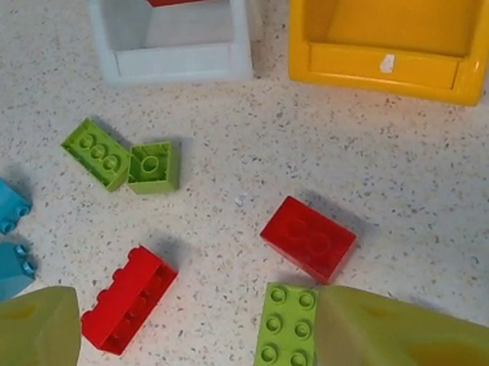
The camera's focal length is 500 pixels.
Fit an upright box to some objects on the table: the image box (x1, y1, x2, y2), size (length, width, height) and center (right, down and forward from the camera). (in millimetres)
1. green toy block: [128, 142, 180, 195], [34, 33, 24], [-64, -9, 361] mm

